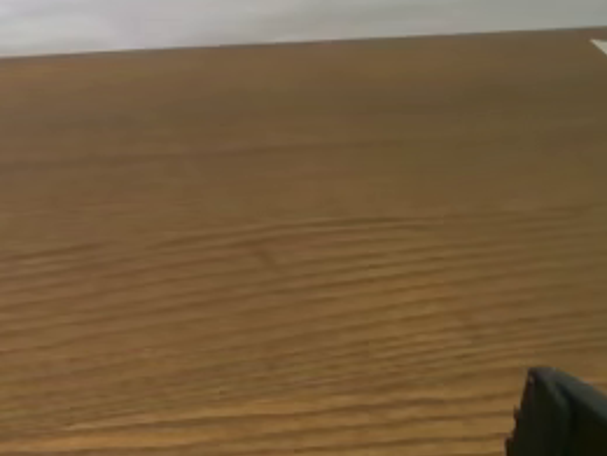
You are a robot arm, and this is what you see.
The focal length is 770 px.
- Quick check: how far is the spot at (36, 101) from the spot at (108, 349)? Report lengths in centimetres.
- 25.8 centimetres.
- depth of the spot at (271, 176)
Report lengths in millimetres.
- 485 millimetres.
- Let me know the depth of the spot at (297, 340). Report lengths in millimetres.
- 368 millimetres.
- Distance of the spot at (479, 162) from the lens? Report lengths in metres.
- 0.535 metres.
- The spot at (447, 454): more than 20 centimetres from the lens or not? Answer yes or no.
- Yes.
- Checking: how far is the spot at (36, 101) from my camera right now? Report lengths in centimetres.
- 52.8 centimetres.
